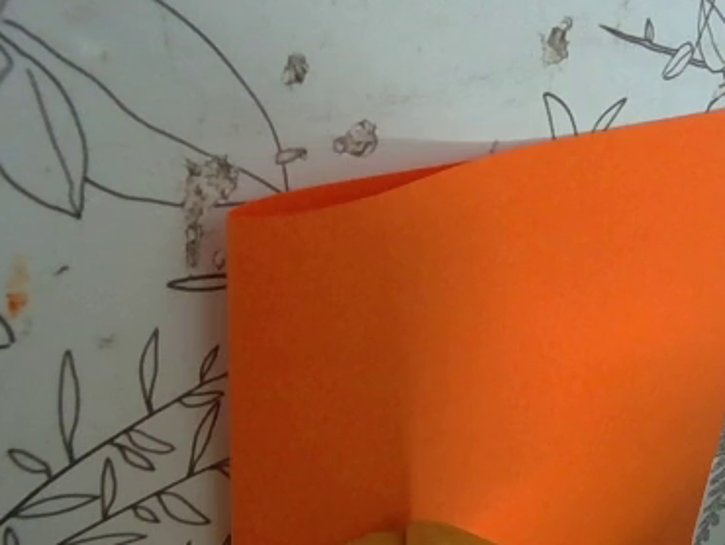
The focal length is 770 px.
range point (432,59) to the paper seen at (514,336): 35 mm
the paper seen at (514,336) distance from viewpoint: 91 mm
point (422,149)–point (547,461) distance: 53 mm
point (89,498) camera distance: 66 mm
depth of point (432,59): 71 mm
distance from camera to point (547,461): 105 mm
d(point (89,498), point (140,267)): 21 mm
camera range to point (69,512): 65 mm
